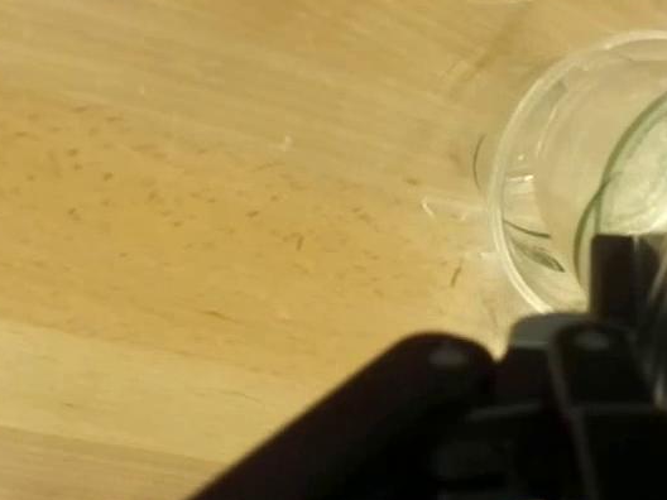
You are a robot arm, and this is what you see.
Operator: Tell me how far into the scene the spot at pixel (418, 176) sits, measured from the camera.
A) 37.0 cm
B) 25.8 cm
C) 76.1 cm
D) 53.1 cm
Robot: A)
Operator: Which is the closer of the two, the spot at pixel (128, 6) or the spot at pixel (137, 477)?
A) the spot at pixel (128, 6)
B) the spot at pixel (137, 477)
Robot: A)
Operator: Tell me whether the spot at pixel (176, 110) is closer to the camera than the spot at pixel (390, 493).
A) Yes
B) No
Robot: B)
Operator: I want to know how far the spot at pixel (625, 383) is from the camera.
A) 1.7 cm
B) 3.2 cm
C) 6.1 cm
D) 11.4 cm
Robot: D)
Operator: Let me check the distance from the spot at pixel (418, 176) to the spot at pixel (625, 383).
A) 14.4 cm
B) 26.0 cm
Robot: B)
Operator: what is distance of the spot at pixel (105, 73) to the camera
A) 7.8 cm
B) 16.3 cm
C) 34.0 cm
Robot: C)
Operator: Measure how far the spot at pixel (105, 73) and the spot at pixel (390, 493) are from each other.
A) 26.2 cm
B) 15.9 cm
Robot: A)
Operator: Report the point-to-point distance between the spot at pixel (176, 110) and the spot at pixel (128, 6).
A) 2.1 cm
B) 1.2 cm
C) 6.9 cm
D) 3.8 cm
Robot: D)
